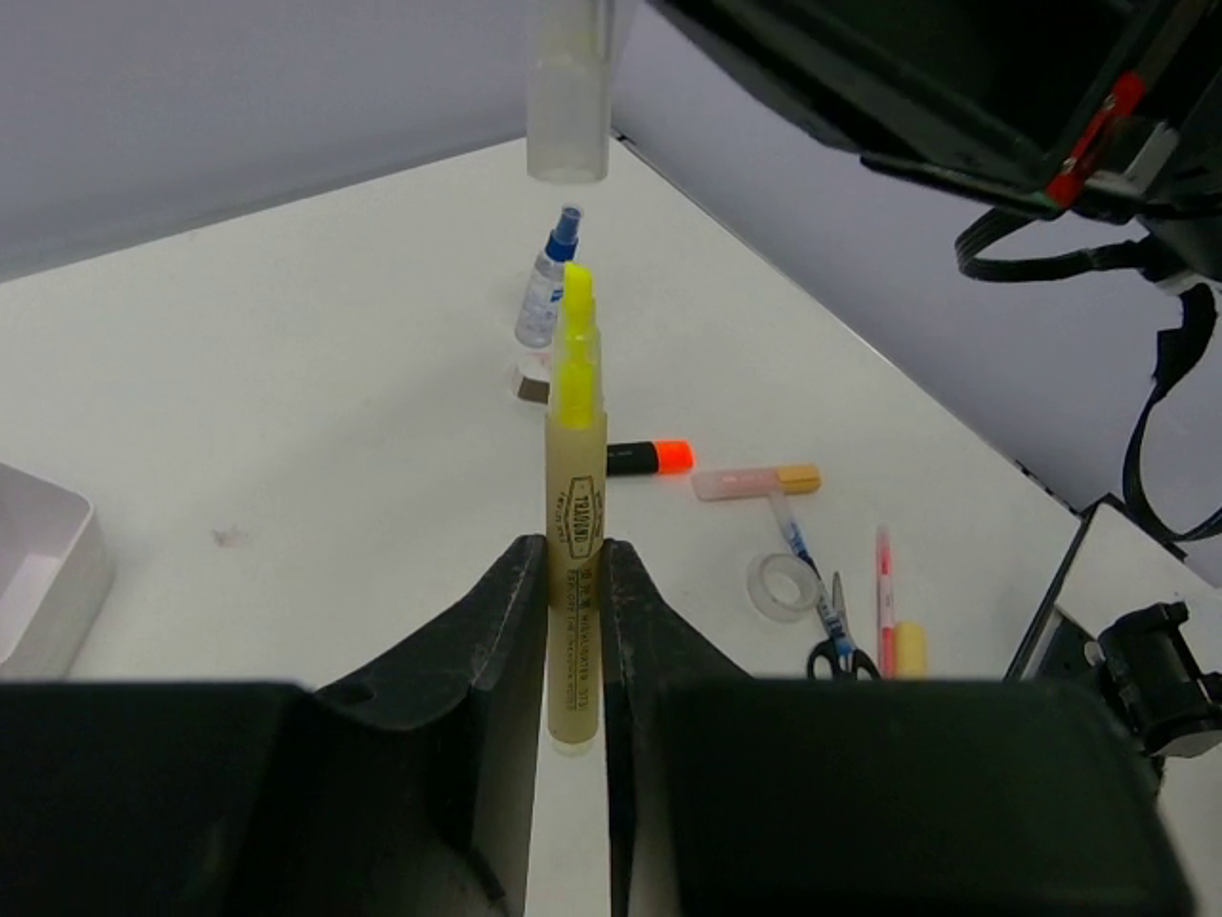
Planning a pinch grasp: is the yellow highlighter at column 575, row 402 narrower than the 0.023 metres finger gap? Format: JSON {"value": true}
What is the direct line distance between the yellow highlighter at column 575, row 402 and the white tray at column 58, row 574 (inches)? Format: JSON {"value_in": 13.6}
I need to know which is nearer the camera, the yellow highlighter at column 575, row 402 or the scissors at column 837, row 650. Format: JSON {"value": "yellow highlighter"}
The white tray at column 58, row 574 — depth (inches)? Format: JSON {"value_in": 13.8}
